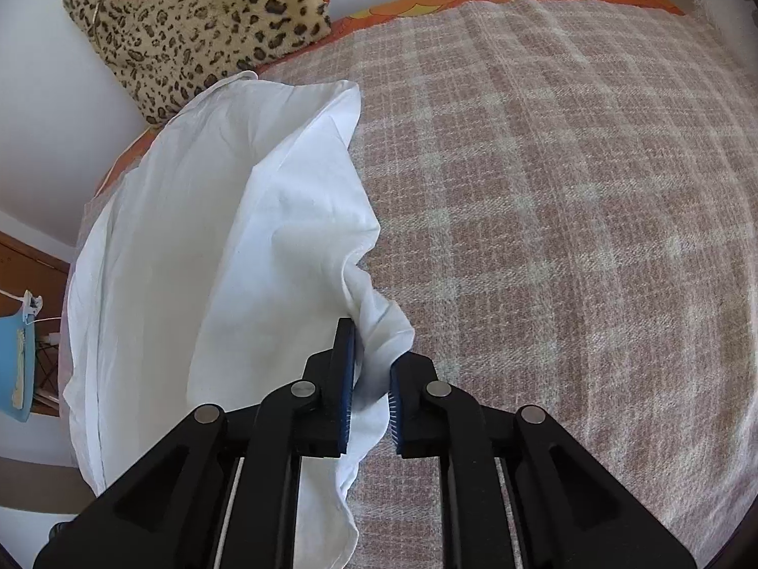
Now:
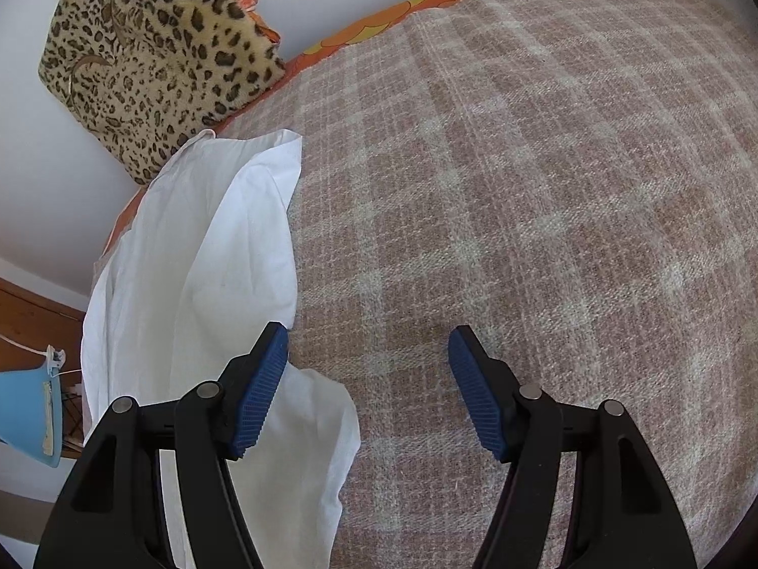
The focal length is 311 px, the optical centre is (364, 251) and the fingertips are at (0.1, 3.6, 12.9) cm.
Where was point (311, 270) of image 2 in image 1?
[377, 204]
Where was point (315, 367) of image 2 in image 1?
[380, 293]
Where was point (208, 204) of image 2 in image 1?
[251, 141]
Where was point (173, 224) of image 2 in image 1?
[203, 159]
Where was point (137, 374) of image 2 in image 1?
[141, 314]
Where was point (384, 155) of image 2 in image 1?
[449, 116]
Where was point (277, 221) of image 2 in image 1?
[340, 159]
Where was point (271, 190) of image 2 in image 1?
[331, 131]
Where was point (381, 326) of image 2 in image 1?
[450, 256]
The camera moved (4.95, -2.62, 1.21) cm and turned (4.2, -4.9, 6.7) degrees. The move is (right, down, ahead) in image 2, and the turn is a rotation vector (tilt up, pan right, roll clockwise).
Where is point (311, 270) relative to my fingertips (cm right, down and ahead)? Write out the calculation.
In image 1: (377, 204)
Lens distortion: small
Corrected for the turn = (377, 204) rotated by (-4.2, 4.9, -6.7) degrees = (399, 224)
Shift in x = 399 − 311 = 88 px
Pixels from centre = 399 − 364 = 35 px
Depth = (focal length × move right − pixels from centre × move ahead) ÷ shift = (311 × 4.95 − 35 × 1.21) ÷ 88 = (1539.45 − 42.35) ÷ 88 = 1497.1 ÷ 88 = 17.0 cm
Right of the camera = (x − centre x) × depth ÷ focal length = (311 − 364) × 17.0 ÷ 311 = -2.9 cm
Down from the camera = (y − centre y) × depth ÷ focal length = (270 − 251) × 17.0 ÷ 311 = 1.0 cm
From the fingertips = (right, down, depth) − fingertips = (-2.9, 1.0, 17.0) − (0.1, 3.6, 12.9) = (-3.0, -2.6, 4.1) cm
Between the fingers? no
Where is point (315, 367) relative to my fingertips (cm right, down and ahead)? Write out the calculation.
In image 1: (380, 293)
Lens distortion: small
Corrected for the turn = (380, 293) rotated by (-4.2, 4.9, -6.7) degrees = (413, 313)
Shift in x = 413 − 315 = 98 px
Pixels from centre = 413 − 364 = 49 px
Depth = (focal length × move right − pixels from centre × move ahead) ÷ shift = (311 × 4.95 − 49 × 1.21) ÷ 98 = (1539.45 − 59.29) ÷ 98 = 1480.16 ÷ 98 = 15.1 cm
Right of the camera ≈ -2.5 cm
Down from the camera ≈ 6.0 cm
From the fingertips = (right, down, depth) − fingertips = (-2.5, 6.0, 15.1) − (0.1, 3.6, 12.9) = (-2.6, 2.4, 2.2) cm
Between the fingers? no
